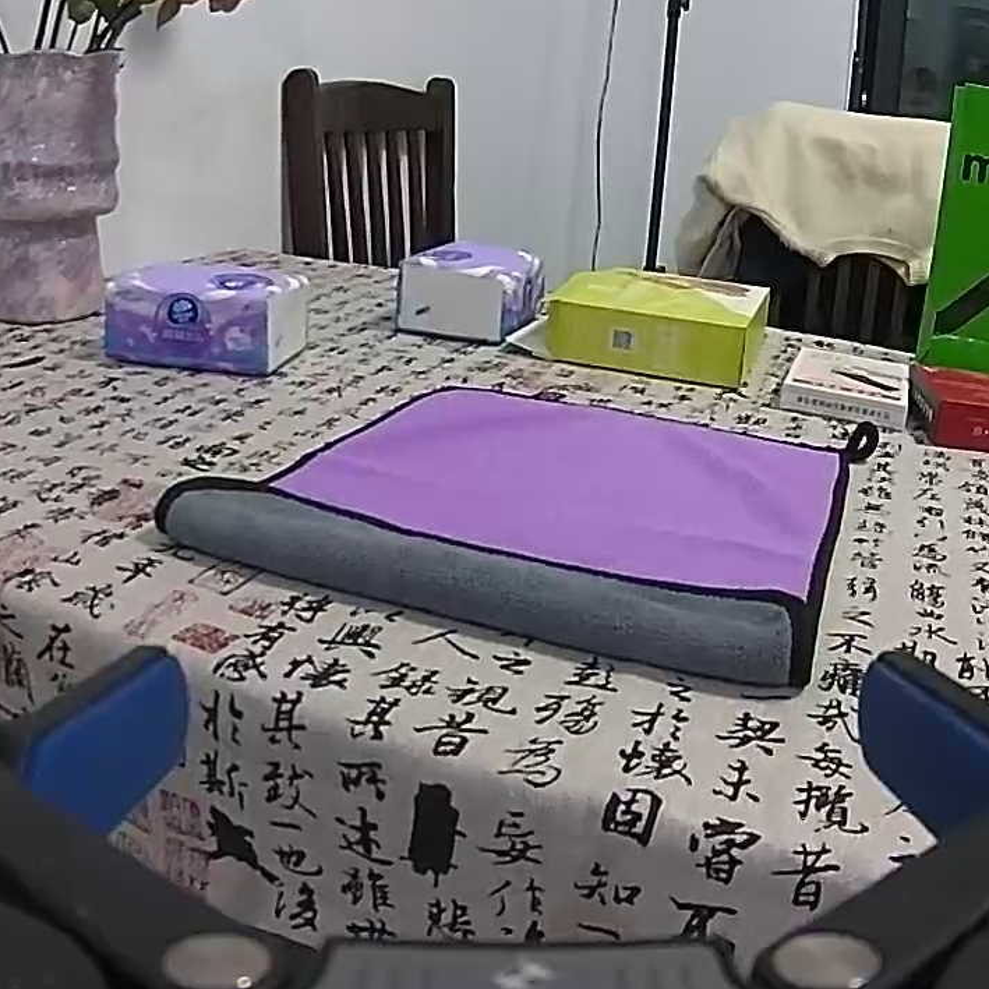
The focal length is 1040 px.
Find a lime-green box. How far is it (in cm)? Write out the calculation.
Location: (650, 322)
Endpoints: (549, 310), (762, 339)
Span in the image = sqrt((762 - 549)**2 + (339 - 310)**2) = 215 px
Physical span ~ 17.2 cm
Distance = focal length * physical span / span in the image = 1040 * 17.2 / 215 = 83.2 cm
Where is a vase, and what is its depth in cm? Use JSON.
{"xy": [53, 109], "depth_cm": 78.8}
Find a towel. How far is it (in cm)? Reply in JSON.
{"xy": [844, 184], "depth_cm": 165.7}
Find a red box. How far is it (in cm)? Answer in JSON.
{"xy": [968, 410], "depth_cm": 70.2}
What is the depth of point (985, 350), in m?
0.841
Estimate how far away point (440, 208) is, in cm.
164.2
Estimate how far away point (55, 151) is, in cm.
79.9
